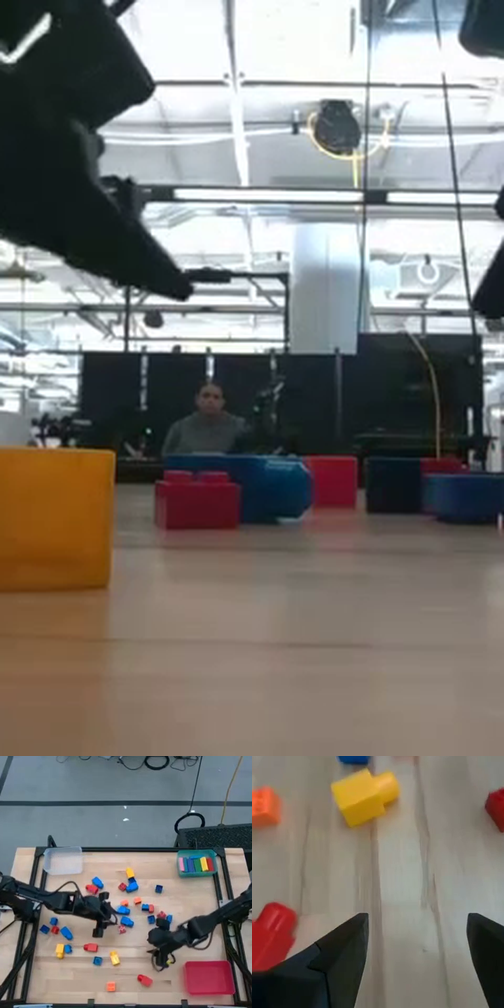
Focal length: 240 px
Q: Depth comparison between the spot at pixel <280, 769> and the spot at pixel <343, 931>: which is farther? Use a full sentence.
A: Given the spot at pixel <280, 769> and the spot at pixel <343, 931>, the farther one from the lens is the spot at pixel <280, 769>.
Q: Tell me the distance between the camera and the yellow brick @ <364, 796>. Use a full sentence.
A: From where the picture was taken, the yellow brick @ <364, 796> is about 0.211 metres away.
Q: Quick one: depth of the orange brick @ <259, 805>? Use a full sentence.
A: The camera's distance to the orange brick @ <259, 805> comes out to 0.245 metres.
